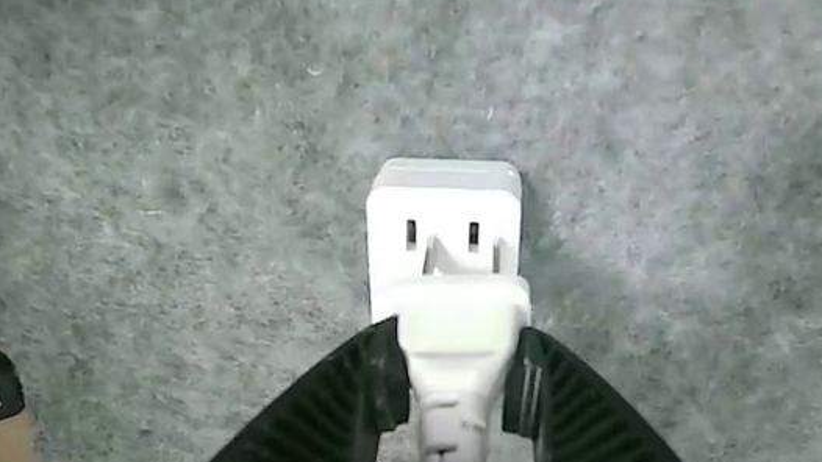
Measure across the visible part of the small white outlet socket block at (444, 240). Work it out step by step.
True span ≈ 2.9 cm
Endpoints: (368, 240), (519, 240)
Span in the image = 519 - 368 = 151 px
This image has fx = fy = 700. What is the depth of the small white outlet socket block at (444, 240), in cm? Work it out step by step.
Distance = focal length * true span / span in the image = 700 * 2.9 / 151 = 13.4 cm
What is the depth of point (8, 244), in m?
0.167
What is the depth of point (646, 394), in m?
0.174
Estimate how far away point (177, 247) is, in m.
0.164
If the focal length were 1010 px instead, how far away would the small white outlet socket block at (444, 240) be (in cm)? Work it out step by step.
Distance = focal length * true span / span in the image = 1010 * 2.9 / 151 = 19.4 cm
